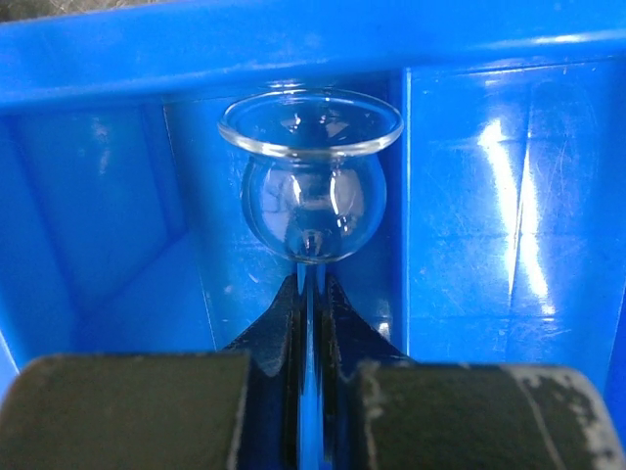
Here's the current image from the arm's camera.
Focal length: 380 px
| the blue divided bin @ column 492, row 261 lateral side vs the fingertips | right |
